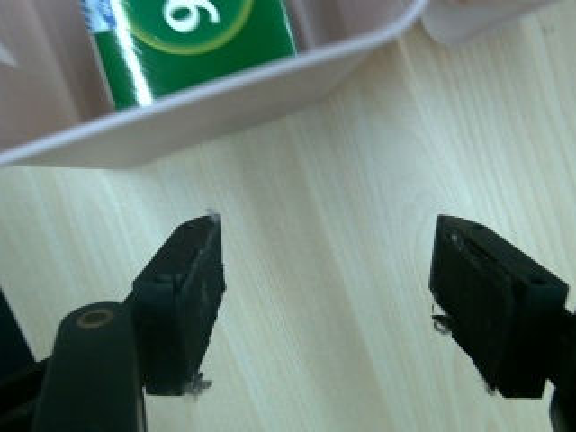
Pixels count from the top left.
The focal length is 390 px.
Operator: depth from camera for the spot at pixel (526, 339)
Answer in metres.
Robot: 0.069 m
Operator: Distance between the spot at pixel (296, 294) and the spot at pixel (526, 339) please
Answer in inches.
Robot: 7.3 in
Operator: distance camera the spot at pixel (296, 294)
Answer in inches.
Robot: 9.7 in
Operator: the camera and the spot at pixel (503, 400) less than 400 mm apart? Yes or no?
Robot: Yes
